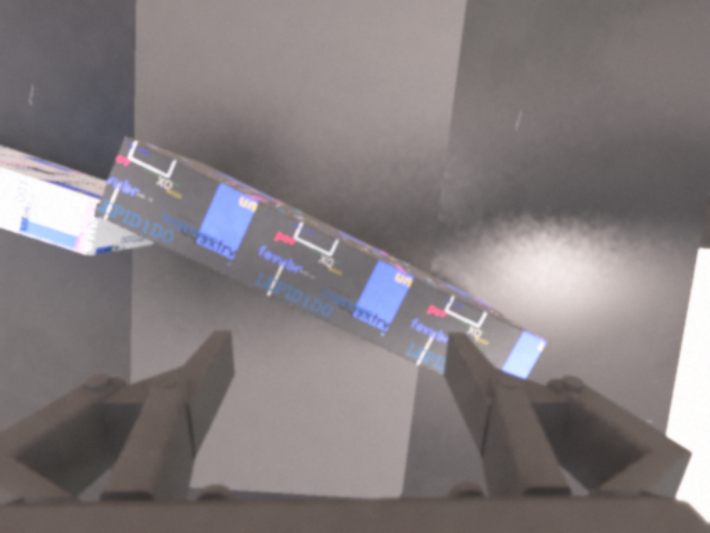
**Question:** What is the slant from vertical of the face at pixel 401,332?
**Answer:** 90°.

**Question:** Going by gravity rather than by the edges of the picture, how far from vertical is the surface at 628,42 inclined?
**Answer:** 90°.

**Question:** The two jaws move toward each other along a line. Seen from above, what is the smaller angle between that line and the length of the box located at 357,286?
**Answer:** 25°.

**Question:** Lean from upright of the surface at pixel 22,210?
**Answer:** 90°.

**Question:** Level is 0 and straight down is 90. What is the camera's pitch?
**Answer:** 81°.

